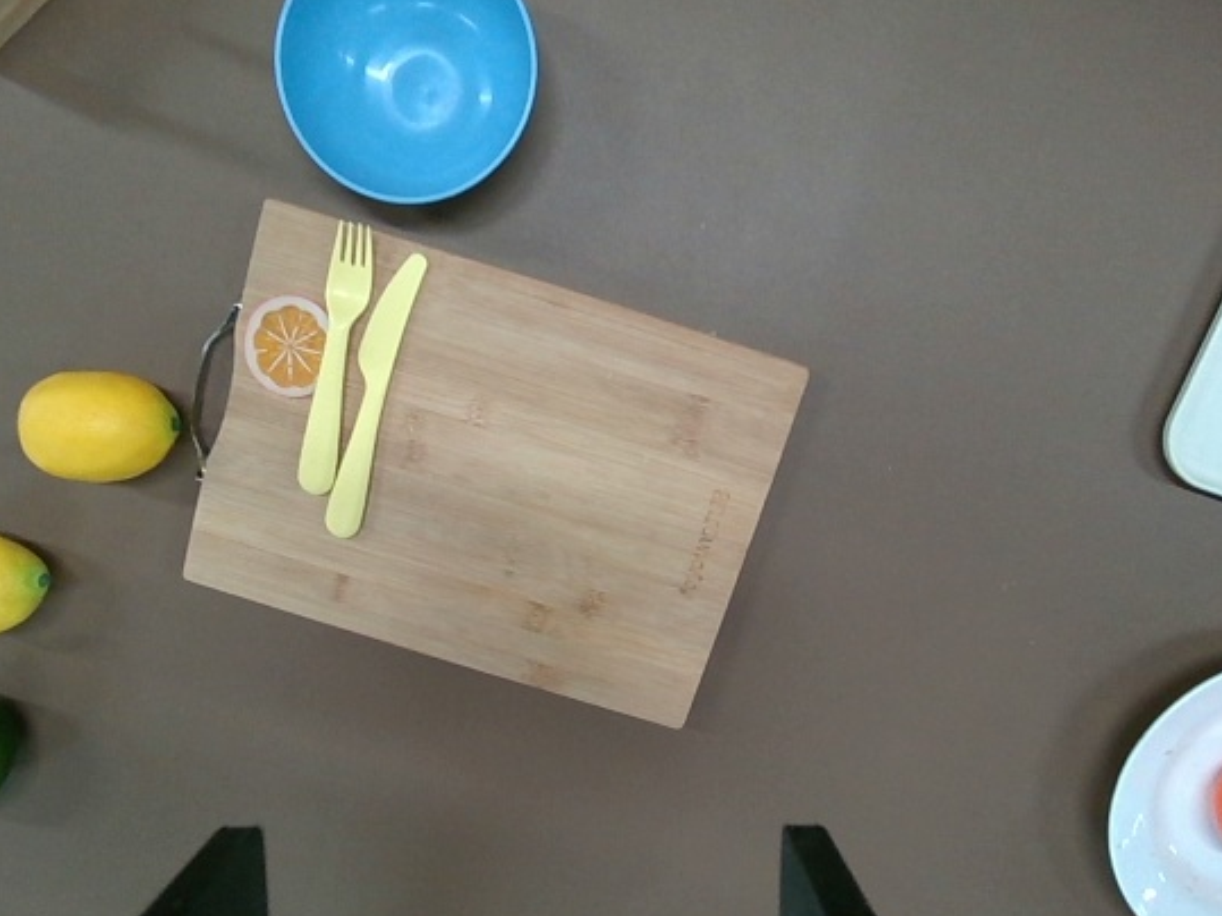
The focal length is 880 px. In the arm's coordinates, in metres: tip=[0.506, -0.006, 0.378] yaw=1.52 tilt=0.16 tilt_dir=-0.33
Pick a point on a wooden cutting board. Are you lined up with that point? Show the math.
Wooden cutting board: pixel (581, 447)
Where the gripper would land: (589, 469)
Offset right in the picture ≈ -0.005 m
Offset up in the picture ≈ 0.014 m
Picture right, in the arm's axes = (cos(yaw), sin(yaw)) = (cos(1.52), sin(1.52)) = (0.051, 0.999)
Picture up, in the arm's axes = (-sin(yaw), cos(yaw)) = (-0.999, 0.051)
Move = offset right × picture right + offset up × picture up = -0.005 × (0.051, 0.999) + 0.014 × (-0.999, 0.051) = (-0.014, -0.004) m
Goal = tip + move = (0.506, -0.006) + (-0.014, -0.004) = (0.492, -0.010) m
Length of the move = √((-0.014)² + (-0.004)²) = 0.015 m
Lined up (within 0.02 m)? 0.015 < 0.02, so yes
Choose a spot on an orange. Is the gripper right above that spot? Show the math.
Orange: pixel (284, 343)
Where the gripper would land: (589, 469)
Offset right in the picture ≈ -0.176 m
Offset up in the picture ≈ 0.079 m
Picture right, in the arm's axes = (cos(yaw), sin(yaw)) = (cos(1.52), sin(1.52)) = (0.051, 0.999)
Picture up, in the arm's axes = (-sin(yaw), cos(yaw)) = (-0.999, 0.051)
Move = offset right × picture right + offset up × picture up = -0.176 × (0.051, 0.999) + 0.079 × (-0.999, 0.051) = (-0.088, -0.172) m
Goal = tip + move = (0.506, -0.006) + (-0.088, -0.172) = (0.418, -0.178) m
Length of the move = √((-0.088)² + (-0.172)²) = 0.193 m
Lined up (within 0.02 m)? 0.193 ≥ 0.02, so no
